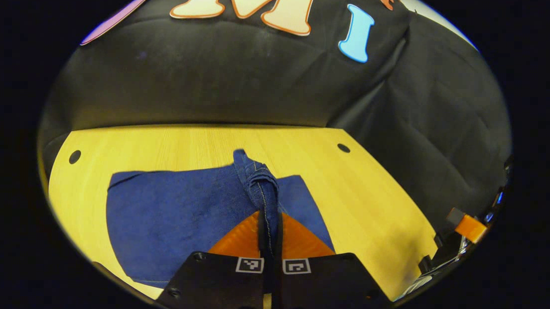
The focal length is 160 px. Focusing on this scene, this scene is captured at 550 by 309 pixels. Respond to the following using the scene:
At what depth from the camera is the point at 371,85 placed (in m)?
0.54

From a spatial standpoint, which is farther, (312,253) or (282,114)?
(282,114)

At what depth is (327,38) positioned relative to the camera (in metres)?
0.32

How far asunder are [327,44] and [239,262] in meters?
0.53

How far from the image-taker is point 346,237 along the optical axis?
0.819 feet

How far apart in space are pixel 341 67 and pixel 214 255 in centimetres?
58.3

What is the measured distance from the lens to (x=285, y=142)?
45.1cm

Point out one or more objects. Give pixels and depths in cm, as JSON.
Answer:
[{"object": "dark blue denim jeans", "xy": [175, 218], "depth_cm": 16.5}, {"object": "pale yellow wooden tabletop", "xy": [380, 193], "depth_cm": 38.8}]

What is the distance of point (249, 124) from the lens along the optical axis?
0.47 meters

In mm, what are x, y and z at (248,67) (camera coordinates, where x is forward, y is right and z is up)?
(325, -64, 236)

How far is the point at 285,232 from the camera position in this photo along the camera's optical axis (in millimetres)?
105

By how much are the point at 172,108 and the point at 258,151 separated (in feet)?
0.84

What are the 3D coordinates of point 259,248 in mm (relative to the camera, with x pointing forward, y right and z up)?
(84, -10, -67)

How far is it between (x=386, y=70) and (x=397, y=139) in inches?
14.51

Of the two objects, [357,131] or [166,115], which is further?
[357,131]

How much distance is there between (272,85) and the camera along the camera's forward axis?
1.278 feet

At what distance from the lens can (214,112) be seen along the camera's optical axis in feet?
1.27

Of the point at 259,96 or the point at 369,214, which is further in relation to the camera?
the point at 259,96
